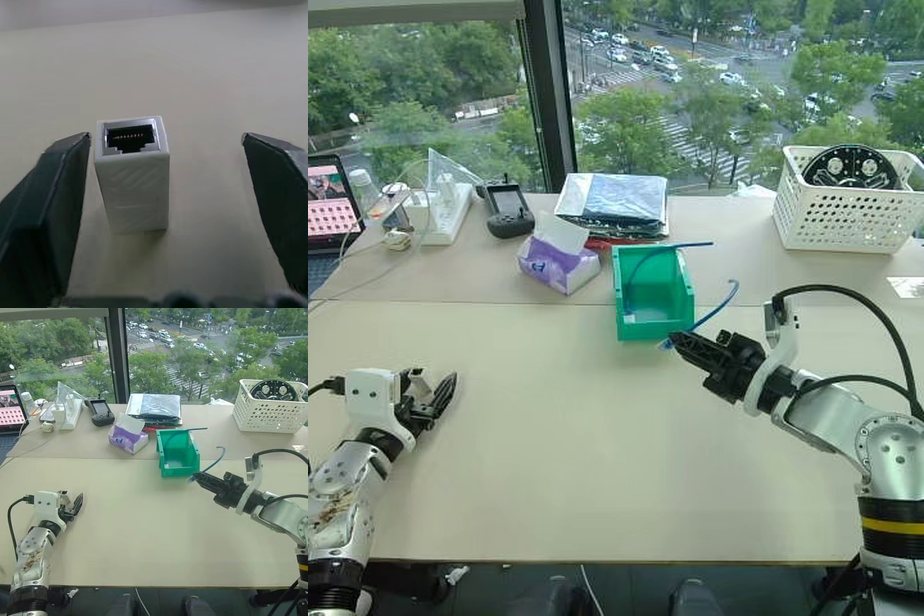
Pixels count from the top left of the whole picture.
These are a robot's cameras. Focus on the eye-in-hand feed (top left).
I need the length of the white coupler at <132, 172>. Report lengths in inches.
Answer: 1.5 inches
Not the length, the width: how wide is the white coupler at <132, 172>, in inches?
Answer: 0.9 inches
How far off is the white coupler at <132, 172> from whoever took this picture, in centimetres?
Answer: 9.2 centimetres
